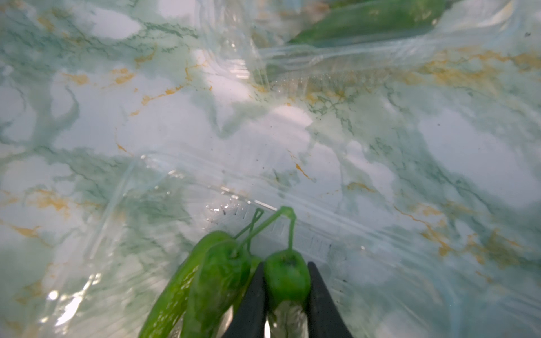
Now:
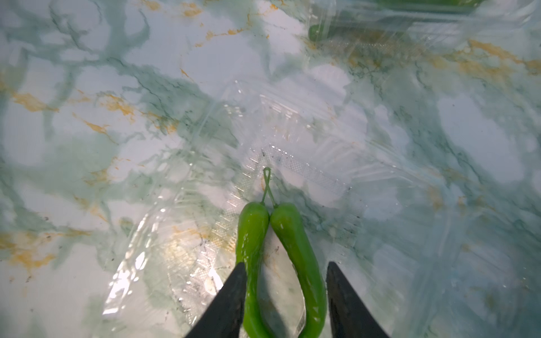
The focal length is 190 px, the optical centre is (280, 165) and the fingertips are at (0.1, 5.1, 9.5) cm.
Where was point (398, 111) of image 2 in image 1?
[374, 145]
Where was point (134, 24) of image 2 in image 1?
[62, 104]
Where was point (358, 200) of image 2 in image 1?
[342, 259]
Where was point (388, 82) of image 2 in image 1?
[357, 112]
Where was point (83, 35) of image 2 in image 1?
[6, 127]
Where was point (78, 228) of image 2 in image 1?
out of view
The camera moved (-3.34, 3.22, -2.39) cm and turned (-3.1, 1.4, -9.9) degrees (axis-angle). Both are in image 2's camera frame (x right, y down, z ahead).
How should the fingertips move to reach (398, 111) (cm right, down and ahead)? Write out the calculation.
Match in image 1: (374, 145)
Lens distortion: small, but non-square pixels can throw off triangulation
Depth: about 15.7 cm
Right of the camera: about 9.7 cm
Down from the camera: about -4.1 cm
From the fingertips = (right, down, depth) - fingertips = (9.7, -4.1, 15.7) - (0.1, 5.1, 9.5) = (9.6, -9.2, 6.2) cm
Would the fingertips close on that exact spot? no
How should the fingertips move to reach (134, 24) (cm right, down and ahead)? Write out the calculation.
Match in image 1: (62, 104)
Lens distortion: small
With the camera's turn undone = (62, 104) rotated by (3.1, -1.4, 9.9) degrees = (61, 51)
Parallax in x = 61 - 134 = -73 px
Pixels from centre = 61 - 280 = -219 px
Depth = (focal length * move right - pixels from centre * move ahead) / parallax = (190 * (-3.34) - (-219) * (-2.39)) / (-73) = (-634.6 - 523.41) / (-73) = -1158.01 / (-73) = 15.9 cm
Right of the camera: about -12.3 cm
Down from the camera: about -11.0 cm
From the fingertips = (right, down, depth) - fingertips = (-12.3, -11.0, 15.9) - (0.1, 5.1, 9.5) = (-12.4, -16.1, 6.4) cm
Would the fingertips close on that exact spot? no
